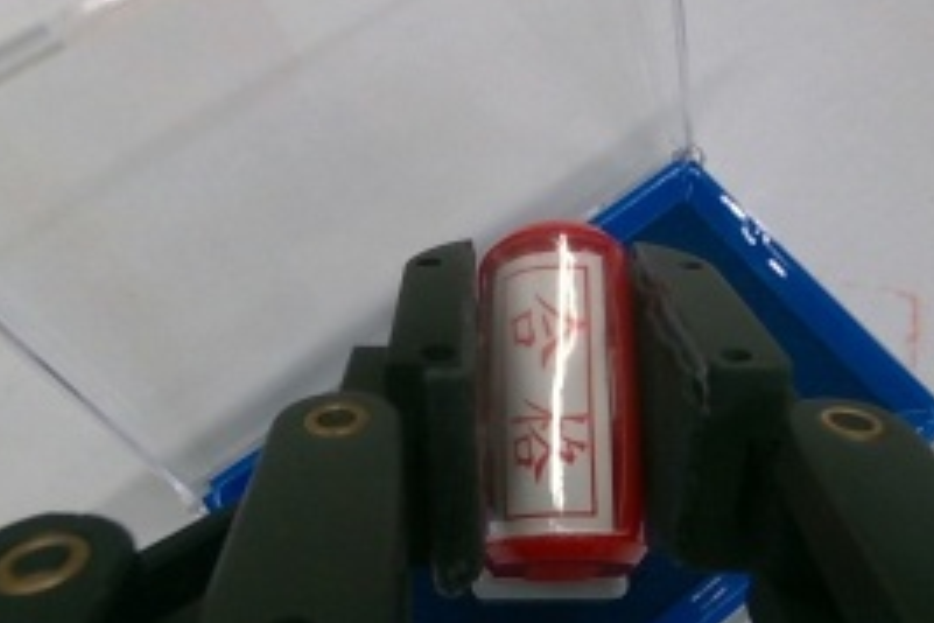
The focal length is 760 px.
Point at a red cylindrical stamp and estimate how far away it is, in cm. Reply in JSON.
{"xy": [564, 533], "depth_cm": 9.7}
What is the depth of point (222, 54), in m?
0.213
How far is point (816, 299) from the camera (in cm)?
16.3
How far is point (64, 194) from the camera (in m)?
0.199
